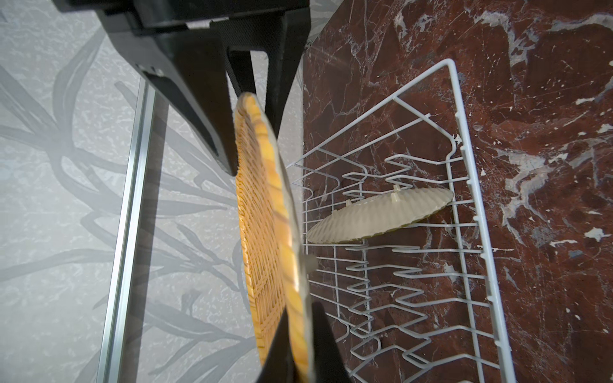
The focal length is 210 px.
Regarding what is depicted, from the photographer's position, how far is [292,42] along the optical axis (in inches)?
4.16

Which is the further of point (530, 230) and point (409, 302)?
point (409, 302)

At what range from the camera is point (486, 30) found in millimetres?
259

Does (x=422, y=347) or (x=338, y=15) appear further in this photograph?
(x=338, y=15)

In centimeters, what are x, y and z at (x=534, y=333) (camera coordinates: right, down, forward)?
(21.7, 12.7, 20.3)

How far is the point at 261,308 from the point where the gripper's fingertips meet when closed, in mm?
71

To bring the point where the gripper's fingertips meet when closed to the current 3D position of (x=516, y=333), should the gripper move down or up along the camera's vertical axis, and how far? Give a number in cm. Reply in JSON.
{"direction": "down", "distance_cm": 8.2}

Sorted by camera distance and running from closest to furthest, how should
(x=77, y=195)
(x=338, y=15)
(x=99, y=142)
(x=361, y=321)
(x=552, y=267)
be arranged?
1. (x=552, y=267)
2. (x=361, y=321)
3. (x=77, y=195)
4. (x=99, y=142)
5. (x=338, y=15)

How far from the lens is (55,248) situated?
1.276 feet

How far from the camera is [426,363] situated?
28.4cm

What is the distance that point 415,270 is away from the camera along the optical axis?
0.306m

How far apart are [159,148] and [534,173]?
0.633 m

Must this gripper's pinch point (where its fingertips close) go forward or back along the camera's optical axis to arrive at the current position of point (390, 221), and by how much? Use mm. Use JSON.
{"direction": "forward", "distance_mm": 103}

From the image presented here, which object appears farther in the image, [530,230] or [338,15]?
[338,15]

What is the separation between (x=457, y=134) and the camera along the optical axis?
277mm

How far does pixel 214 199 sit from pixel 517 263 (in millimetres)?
547

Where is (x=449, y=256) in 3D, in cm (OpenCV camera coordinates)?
(18.2, 7.8, 27.2)

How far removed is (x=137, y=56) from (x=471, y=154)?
0.691ft

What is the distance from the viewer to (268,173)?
0.222 feet

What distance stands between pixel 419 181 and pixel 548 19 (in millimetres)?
194

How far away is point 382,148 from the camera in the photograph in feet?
1.245

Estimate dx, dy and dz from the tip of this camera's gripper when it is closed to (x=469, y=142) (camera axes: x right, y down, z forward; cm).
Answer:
(12.5, -8.5, 7.0)

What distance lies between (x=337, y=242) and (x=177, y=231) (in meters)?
0.423

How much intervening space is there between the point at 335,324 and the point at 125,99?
642 mm

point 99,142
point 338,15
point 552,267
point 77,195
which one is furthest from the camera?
point 338,15

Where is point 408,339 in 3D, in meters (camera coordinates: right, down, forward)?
(0.147, 0.200, 0.308)

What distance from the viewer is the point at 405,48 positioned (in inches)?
14.01
